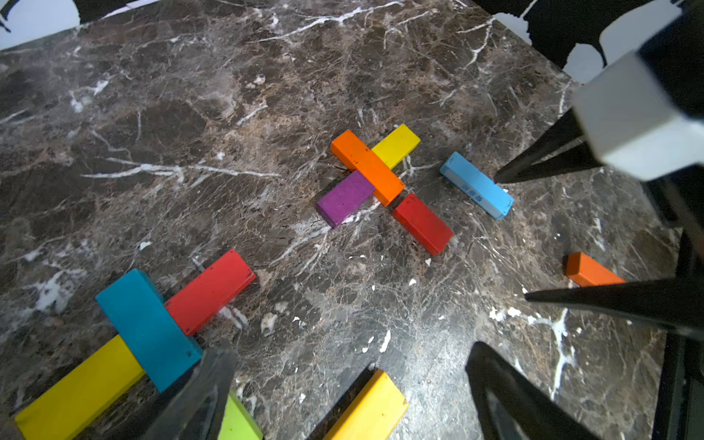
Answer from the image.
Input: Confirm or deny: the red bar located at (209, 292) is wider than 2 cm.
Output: Yes
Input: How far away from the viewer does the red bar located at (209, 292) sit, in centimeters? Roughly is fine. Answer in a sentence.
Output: In camera coordinates, the red bar located at (209, 292) has a depth of 19 cm.
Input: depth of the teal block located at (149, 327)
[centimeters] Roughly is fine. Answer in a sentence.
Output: The teal block located at (149, 327) appears at a camera distance of 18 cm.
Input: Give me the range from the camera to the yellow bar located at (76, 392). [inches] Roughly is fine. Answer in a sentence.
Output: The distance from the camera to the yellow bar located at (76, 392) is 6 in.
